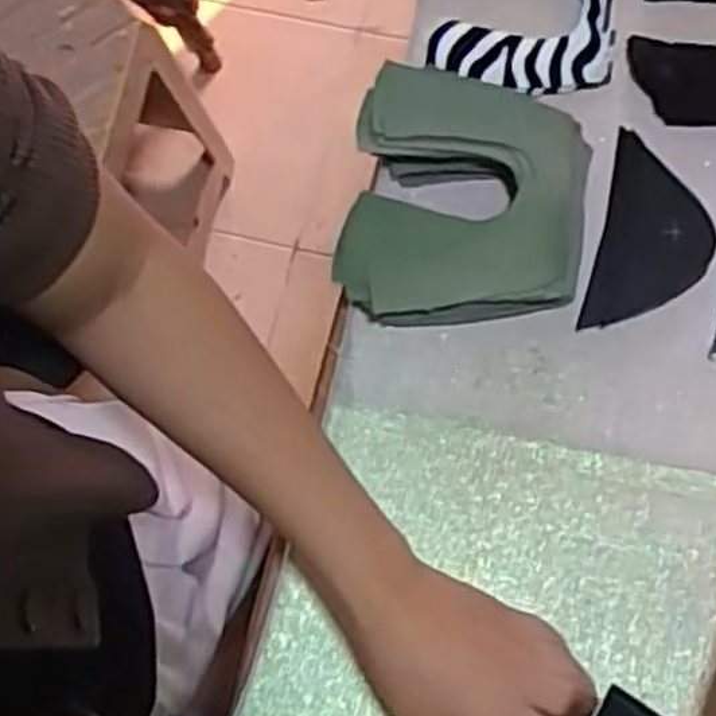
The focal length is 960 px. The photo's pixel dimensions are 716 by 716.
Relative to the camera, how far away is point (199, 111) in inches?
54.46

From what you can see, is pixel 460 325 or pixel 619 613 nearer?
pixel 619 613

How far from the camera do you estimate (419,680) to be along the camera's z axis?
0.449m

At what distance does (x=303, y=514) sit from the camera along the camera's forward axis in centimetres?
45.0

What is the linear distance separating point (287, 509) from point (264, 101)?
1.172m

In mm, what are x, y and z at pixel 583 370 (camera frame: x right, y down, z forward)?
(140, 8, 590)

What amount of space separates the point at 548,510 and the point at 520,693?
0.442 feet

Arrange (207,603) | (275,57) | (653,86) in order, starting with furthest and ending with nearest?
(275,57)
(653,86)
(207,603)

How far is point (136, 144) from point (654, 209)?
3.142ft

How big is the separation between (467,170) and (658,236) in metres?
0.130

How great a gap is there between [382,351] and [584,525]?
6.33 inches

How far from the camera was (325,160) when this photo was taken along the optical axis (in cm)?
146.8

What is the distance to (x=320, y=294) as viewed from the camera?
1404mm

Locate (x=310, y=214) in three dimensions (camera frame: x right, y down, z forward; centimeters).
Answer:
(-7.1, -21.4, 142.8)

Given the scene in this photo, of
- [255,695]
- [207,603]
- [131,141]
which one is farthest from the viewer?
[131,141]

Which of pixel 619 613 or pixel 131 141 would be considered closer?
pixel 619 613

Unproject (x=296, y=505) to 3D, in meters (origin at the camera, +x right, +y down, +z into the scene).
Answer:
(-0.029, 0.069, 0.450)

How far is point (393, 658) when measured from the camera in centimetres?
45.2

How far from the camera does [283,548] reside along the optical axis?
558 mm

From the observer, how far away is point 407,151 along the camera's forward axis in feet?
2.024

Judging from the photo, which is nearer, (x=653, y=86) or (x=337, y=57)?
(x=653, y=86)

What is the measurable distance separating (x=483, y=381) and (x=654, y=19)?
0.297 meters

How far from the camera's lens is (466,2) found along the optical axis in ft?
2.205
